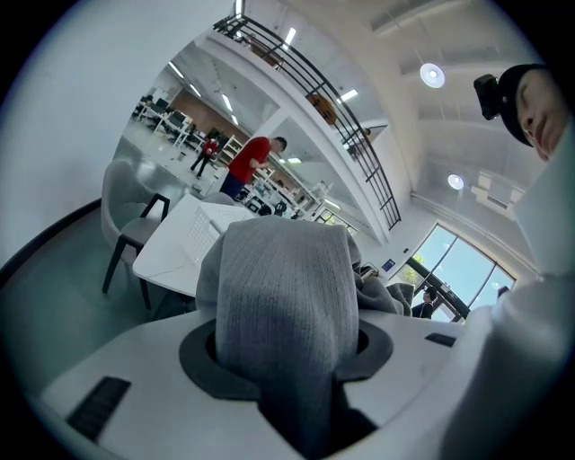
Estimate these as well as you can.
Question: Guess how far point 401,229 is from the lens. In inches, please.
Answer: 176.7

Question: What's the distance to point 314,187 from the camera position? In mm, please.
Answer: 3379

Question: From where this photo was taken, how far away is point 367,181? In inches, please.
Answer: 137.6

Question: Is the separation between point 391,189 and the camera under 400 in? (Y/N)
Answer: Y

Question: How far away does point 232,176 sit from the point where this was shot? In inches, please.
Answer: 69.3

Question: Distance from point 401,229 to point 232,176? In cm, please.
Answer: 601.4

